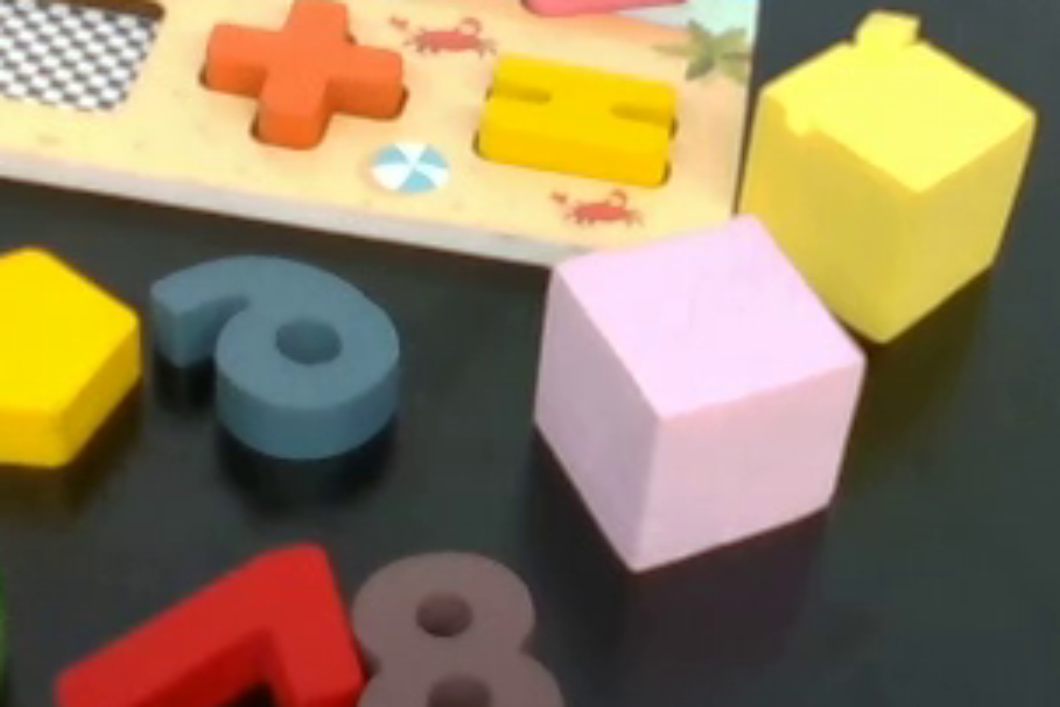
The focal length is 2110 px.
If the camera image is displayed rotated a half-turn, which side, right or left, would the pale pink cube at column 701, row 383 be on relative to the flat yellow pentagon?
left

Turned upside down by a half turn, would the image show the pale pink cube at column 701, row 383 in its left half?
yes

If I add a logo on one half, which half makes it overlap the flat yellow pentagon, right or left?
left

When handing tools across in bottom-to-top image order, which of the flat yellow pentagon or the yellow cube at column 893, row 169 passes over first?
the flat yellow pentagon

